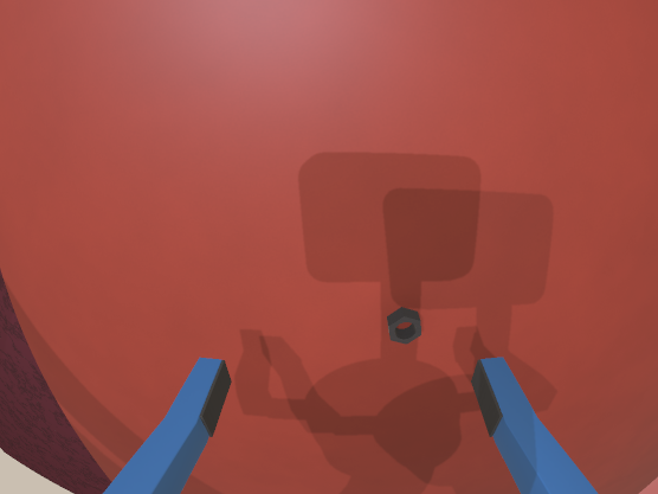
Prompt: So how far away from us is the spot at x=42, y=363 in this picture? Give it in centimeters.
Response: 17 cm

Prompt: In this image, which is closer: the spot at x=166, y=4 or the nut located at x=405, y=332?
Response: the spot at x=166, y=4

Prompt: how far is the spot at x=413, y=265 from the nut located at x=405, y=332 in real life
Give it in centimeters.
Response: 3 cm

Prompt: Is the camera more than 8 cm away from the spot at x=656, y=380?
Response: yes

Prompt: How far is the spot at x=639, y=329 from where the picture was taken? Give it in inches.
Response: 5 in

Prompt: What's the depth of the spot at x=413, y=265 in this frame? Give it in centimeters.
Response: 12 cm

